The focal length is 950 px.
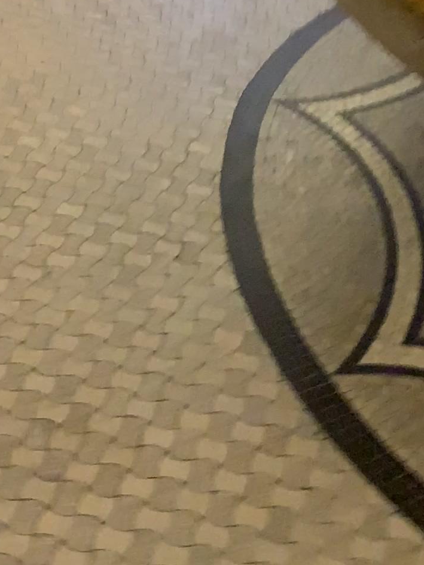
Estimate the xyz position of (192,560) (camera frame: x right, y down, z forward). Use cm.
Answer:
(-2, 34, 123)

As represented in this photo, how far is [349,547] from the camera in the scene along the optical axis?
1232 mm

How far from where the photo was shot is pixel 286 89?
192 cm

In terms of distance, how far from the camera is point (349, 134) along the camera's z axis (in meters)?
1.82

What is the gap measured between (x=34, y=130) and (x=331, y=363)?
2.56ft

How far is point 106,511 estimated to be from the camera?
4.20 feet

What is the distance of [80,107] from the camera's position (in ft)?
6.18

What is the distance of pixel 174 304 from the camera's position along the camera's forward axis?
4.99 feet

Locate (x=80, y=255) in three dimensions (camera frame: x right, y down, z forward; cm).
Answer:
(-22, -5, 160)

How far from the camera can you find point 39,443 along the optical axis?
1355 mm

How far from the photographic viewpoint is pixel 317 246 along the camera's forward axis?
160 centimetres

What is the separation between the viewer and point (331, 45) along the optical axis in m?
2.02

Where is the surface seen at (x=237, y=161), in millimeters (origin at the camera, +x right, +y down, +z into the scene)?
(46, -226, 1762)
